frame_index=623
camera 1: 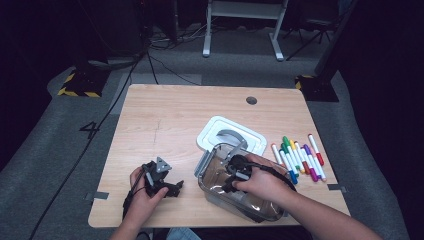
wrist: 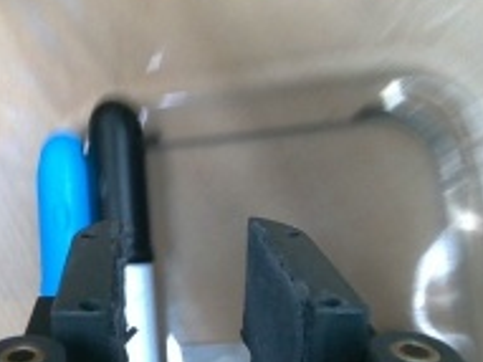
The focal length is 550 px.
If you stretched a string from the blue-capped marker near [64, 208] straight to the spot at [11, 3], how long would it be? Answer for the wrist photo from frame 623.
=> Approximately 8 cm.
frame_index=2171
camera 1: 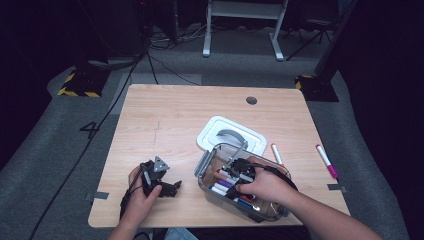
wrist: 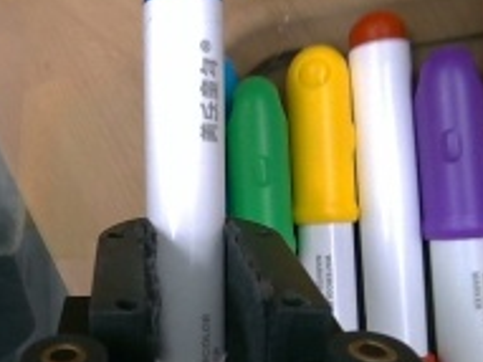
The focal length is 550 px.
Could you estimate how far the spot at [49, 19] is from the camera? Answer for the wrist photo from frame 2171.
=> Approximately 19 cm.
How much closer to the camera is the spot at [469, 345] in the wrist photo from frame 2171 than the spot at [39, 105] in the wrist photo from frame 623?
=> 3 cm.
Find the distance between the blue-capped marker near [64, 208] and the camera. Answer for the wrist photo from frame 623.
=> Approximately 15 cm.
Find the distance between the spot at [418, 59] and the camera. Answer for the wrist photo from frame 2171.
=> Approximately 17 cm.
